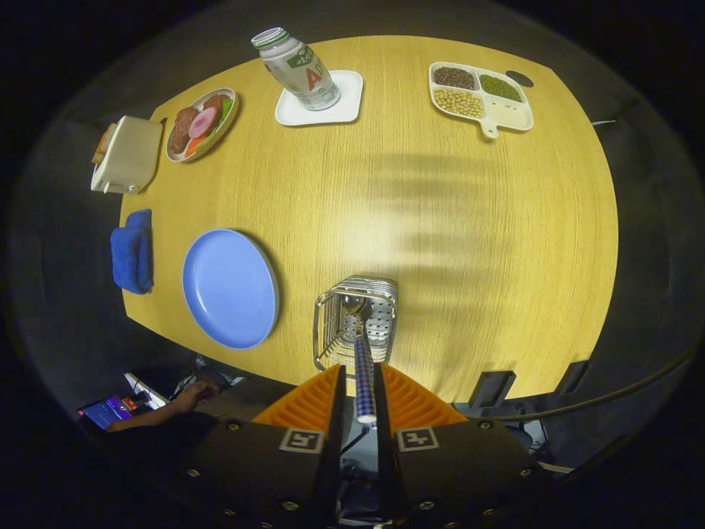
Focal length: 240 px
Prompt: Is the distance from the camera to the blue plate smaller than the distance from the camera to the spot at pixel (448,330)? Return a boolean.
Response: False

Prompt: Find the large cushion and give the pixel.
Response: Large cushion not visible.

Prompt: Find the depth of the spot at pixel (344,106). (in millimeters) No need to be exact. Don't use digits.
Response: Two hundred eighty-one millimetres.

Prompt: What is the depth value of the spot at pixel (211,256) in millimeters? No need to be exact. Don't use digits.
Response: Three hundred fifty-seven millimetres.

